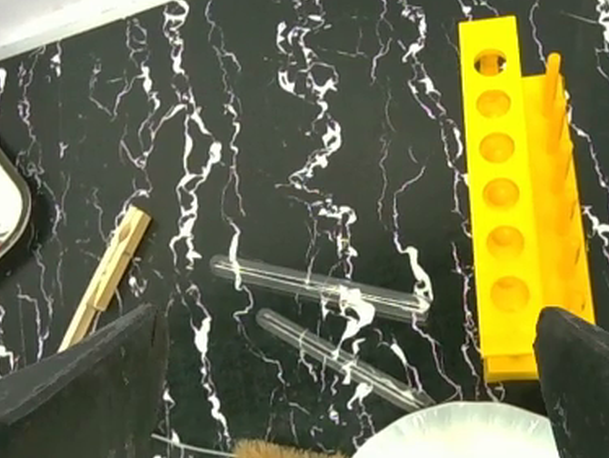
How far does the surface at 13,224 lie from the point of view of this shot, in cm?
Around 59.5 cm.

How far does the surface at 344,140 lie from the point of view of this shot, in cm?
Around 53.6 cm.

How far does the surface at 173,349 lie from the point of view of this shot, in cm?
Around 51.7 cm.

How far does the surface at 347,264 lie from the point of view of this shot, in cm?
Around 49.7 cm.

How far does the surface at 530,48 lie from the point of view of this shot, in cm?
Around 51.4 cm.

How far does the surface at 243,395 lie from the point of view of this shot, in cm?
Around 48.6 cm.

